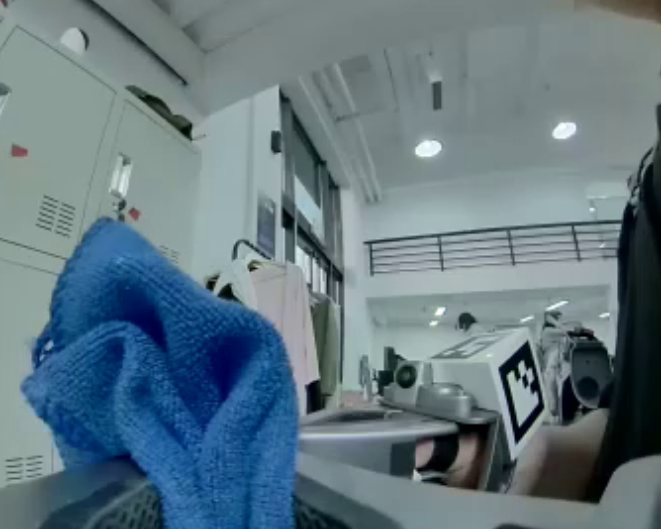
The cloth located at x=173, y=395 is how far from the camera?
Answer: ~7.1cm
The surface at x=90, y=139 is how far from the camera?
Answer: ~44.2cm
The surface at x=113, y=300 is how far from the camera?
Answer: ~7.2cm
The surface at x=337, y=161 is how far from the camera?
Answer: ~524.4cm
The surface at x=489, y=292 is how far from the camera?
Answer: ~563.3cm
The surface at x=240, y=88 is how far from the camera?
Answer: ~151.1cm
